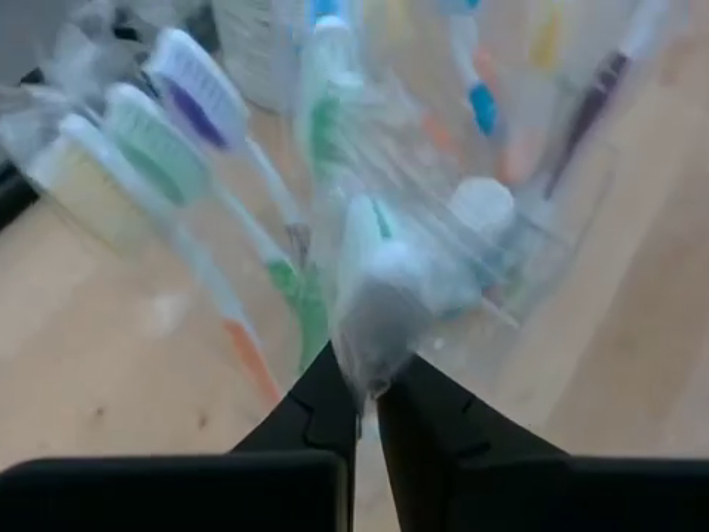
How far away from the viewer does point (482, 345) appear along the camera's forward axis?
0.24 metres

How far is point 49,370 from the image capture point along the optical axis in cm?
22.1

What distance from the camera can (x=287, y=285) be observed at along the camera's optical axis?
241 mm

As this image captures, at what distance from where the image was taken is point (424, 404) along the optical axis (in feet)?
0.24

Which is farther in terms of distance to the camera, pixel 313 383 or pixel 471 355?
pixel 471 355

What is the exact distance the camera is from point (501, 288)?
0.809 feet

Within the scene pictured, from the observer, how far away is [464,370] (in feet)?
0.77

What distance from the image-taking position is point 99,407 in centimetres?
21.7

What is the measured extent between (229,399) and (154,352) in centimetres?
4.5

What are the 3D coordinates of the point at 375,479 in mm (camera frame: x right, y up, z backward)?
(9, -96, -215)

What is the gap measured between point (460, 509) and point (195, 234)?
0.716 ft

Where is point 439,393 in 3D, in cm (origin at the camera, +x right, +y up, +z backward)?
(1.3, -2.1, -7.8)

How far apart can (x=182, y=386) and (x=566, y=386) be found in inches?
7.23

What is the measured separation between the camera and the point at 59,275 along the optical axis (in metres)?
0.24

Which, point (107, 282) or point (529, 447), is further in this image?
point (107, 282)

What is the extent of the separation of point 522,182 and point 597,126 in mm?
61

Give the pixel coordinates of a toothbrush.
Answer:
(371, 302)

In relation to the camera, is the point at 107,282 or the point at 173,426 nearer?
the point at 173,426
